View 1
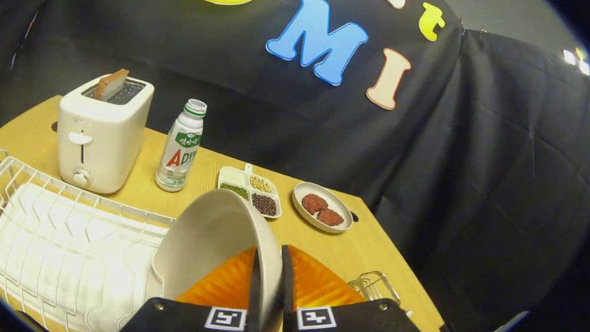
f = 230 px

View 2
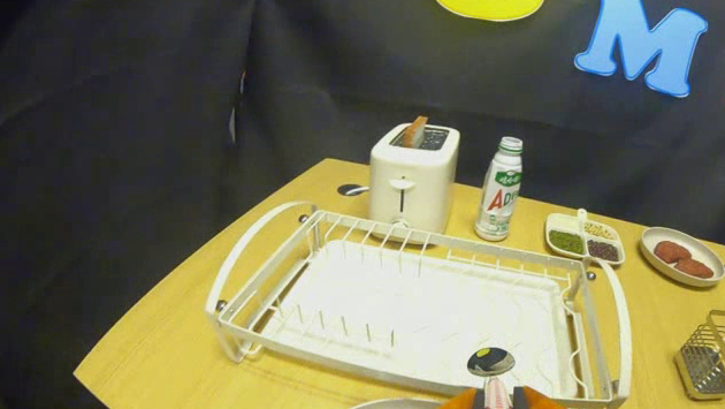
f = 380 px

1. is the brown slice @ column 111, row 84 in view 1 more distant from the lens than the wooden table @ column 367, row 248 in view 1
No
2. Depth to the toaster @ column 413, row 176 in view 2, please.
Around 53.4 cm
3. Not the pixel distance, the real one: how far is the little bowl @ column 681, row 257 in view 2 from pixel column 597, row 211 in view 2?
Around 36.2 cm
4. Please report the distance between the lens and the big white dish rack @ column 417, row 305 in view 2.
Around 44.9 cm
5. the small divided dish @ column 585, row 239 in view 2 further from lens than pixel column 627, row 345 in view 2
Yes
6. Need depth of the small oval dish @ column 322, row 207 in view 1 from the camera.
Around 58.9 cm
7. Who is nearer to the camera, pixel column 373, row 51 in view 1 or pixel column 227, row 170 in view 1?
Pixel column 227, row 170 in view 1
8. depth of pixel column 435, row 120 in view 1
Around 100.1 cm
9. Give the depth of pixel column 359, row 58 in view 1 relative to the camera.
Around 76.8 cm
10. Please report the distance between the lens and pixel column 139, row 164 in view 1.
Around 38.8 cm
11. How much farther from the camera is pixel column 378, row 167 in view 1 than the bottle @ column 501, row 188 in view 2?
50.2 cm
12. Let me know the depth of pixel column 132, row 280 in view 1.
Around 19.1 cm
